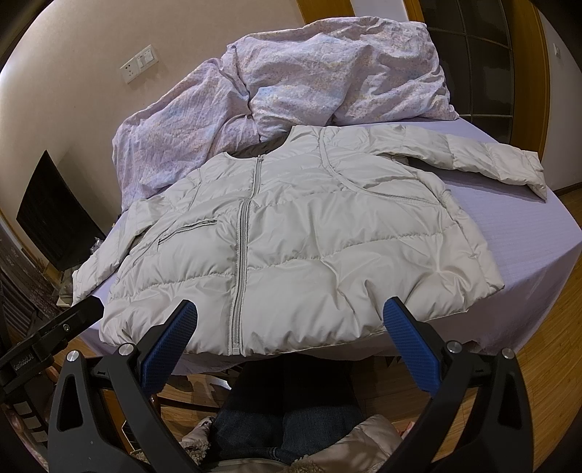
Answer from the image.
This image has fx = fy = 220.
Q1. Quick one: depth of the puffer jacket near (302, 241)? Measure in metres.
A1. Around 0.252 metres

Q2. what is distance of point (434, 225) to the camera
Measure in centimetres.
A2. Around 21.4 centimetres

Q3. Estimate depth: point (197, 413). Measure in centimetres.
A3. Around 68.8 centimetres

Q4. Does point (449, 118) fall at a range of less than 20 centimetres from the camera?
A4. No

